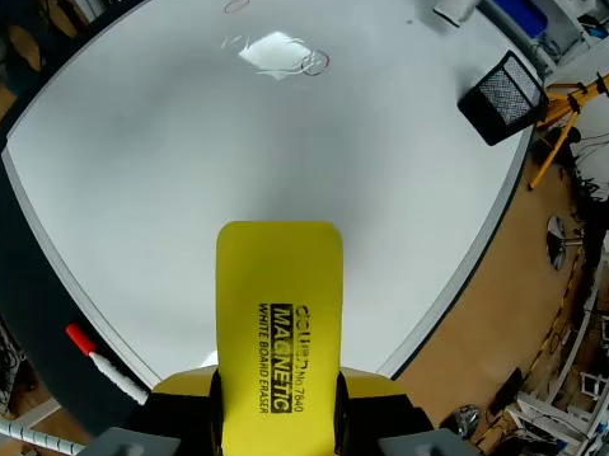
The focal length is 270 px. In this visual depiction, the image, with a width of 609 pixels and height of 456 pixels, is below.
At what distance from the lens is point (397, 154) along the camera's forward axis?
25.5 centimetres

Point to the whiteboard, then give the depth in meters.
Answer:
(248,159), 0.233 meters

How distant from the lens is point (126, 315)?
0.20 metres

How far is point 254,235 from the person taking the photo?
100mm

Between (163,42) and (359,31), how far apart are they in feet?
0.81

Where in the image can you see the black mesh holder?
[507,97]

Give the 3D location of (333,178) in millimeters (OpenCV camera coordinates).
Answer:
(27, -45, 241)

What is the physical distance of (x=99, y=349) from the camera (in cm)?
18.9

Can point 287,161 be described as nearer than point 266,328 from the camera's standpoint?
No

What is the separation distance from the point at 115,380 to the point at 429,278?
1.071 ft

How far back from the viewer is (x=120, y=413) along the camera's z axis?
0.18 m

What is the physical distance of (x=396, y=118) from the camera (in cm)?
26.2

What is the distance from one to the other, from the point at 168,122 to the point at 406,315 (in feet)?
0.98

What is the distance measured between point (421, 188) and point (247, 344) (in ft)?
0.76

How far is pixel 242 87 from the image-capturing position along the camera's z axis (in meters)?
0.24

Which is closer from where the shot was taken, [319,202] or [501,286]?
[319,202]

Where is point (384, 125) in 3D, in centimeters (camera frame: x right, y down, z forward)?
(8.5, -10.8, 25.8)

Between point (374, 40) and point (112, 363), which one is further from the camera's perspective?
point (374, 40)

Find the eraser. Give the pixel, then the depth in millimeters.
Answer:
[280,338], 88 millimeters

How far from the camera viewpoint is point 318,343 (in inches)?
3.56
